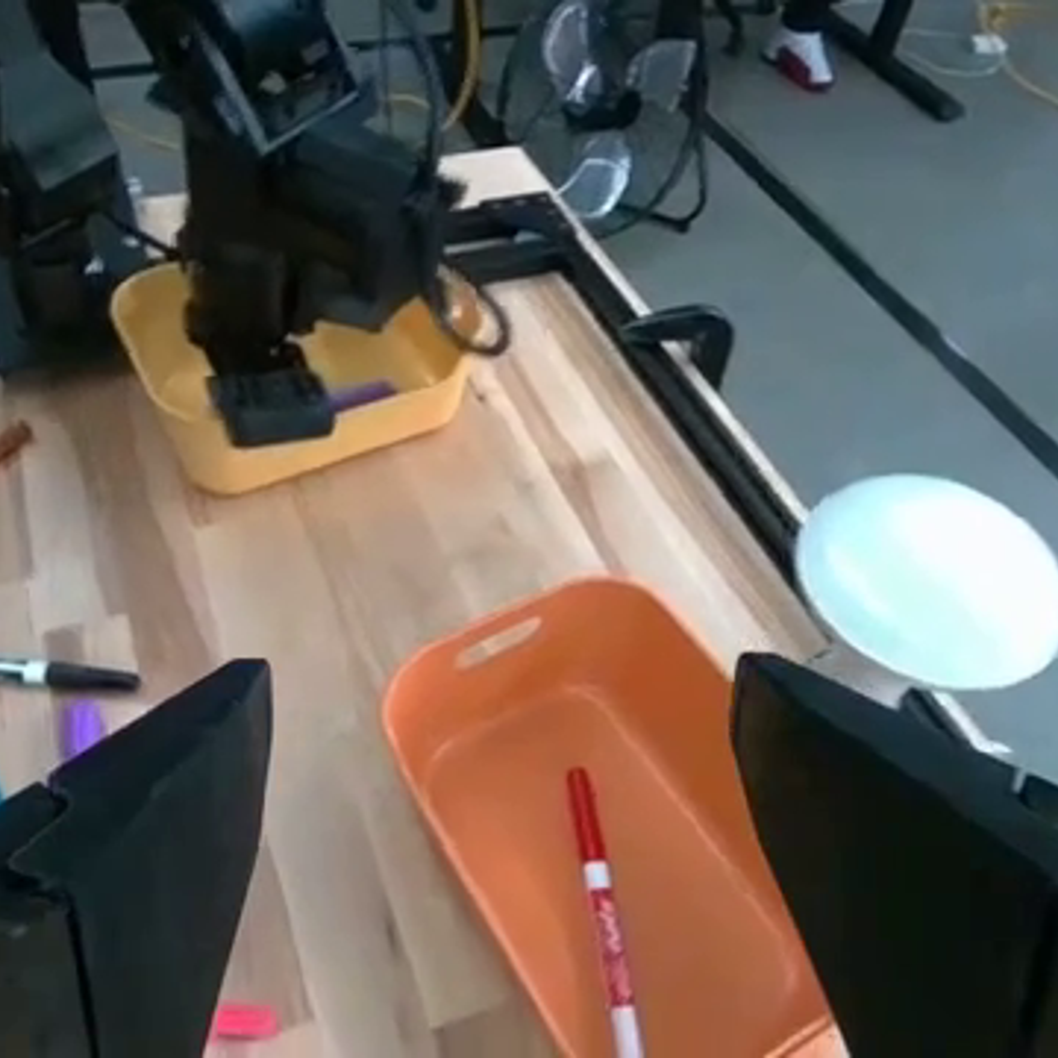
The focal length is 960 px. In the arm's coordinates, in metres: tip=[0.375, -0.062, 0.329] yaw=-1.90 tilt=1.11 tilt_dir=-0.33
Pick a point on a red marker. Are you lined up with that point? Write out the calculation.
Red marker: at (598, 880)
Spot straight below the gripper: below the image
Gap right in the image ≈ 0.067 m
Gap up in the image ≈ 0.114 m
Image right, in the arm's axes = (cos(yaw), sin(yaw)) = (cos(-1.90), sin(-1.90)) = (-0.323, -0.946)
Image up, in the arm's axes = (-sin(yaw), cos(yaw)) = (0.946, -0.323)
Move = gap right * image right + gap up * image up = 0.067 * (-0.323, -0.946) + 0.114 * (0.946, -0.323) = (0.086, -0.100) m
Target = tip + move = (0.375, -0.062) + (0.086, -0.100) = (0.461, -0.162) m
Length of the move = sqrt(0.086^2 + (-0.100)^2) = 0.132 m
Lined up (within 0.02 m)? 0.132 >= 0.02, so no
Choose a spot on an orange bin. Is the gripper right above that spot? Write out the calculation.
Orange bin: at (577, 680)
Spot straight below the gripper: below the image
Gap right in the image ≈ 0.067 m
Gap up in the image ≈ 0.215 m
Image right, in the arm's axes = (cos(yaw), sin(yaw)) = (cos(-1.90), sin(-1.90)) = (-0.323, -0.946)
Image up, in the arm's axes = (-sin(yaw), cos(yaw)) = (0.946, -0.323)
Move = gap right * image right + gap up * image up = 0.067 * (-0.323, -0.946) + 0.215 * (0.946, -0.323) = (0.182, -0.133) m
Target = tip + move = (0.375, -0.062) + (0.182, -0.133) = (0.557, -0.195) m
Length of the move = sqrt(0.182^2 + (-0.133)^2) = 0.225 m
Lined up (within 0.02 m)? 0.225 >= 0.02, so no
